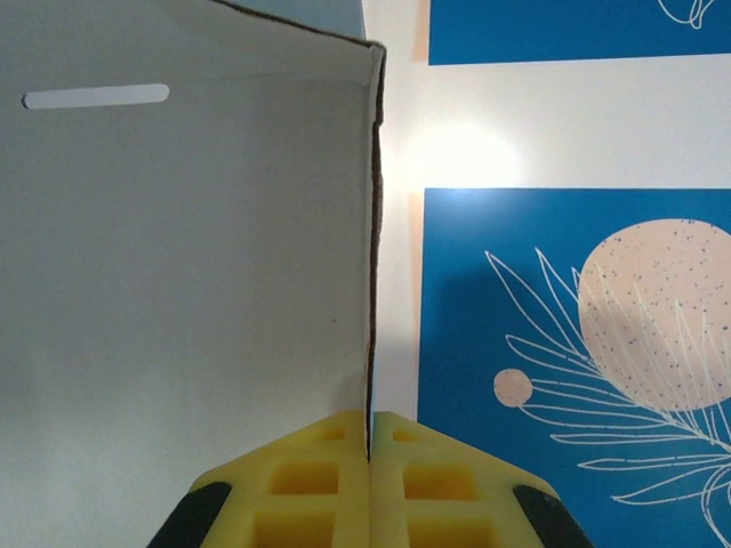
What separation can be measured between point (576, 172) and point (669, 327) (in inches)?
6.43

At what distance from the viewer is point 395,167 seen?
1.464ft

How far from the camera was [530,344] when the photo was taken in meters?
0.420

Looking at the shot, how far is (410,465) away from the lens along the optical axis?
72mm

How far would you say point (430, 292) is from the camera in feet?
1.433

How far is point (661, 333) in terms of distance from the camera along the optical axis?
40.2cm

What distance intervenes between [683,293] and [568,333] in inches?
4.18

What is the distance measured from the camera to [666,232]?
40.5 centimetres

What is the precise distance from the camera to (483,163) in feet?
1.423

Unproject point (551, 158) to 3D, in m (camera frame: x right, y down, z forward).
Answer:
(0.178, -0.110, 0.424)

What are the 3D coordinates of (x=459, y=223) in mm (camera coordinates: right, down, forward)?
(93, -49, 435)

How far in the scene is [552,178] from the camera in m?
0.423

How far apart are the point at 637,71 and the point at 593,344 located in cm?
25.8

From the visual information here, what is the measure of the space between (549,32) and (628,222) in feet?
0.646

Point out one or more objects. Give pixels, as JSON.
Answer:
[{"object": "upright white panel", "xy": [184, 287]}]

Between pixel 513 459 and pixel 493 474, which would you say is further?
pixel 513 459

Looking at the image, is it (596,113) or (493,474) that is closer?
(493,474)
